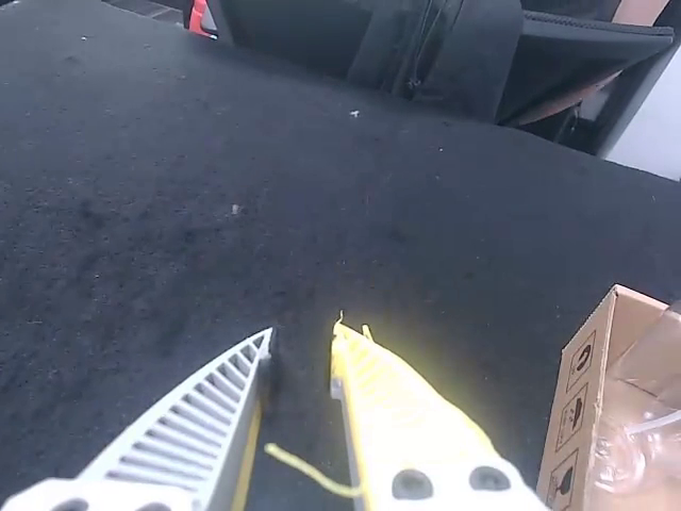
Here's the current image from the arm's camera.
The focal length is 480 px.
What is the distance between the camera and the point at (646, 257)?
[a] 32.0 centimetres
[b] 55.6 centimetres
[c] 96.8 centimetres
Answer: a
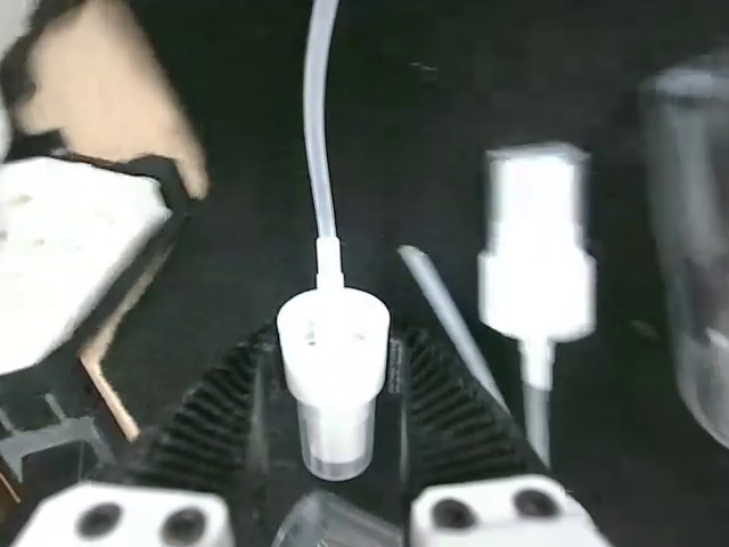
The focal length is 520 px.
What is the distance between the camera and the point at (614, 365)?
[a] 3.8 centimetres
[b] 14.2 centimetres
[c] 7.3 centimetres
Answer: b
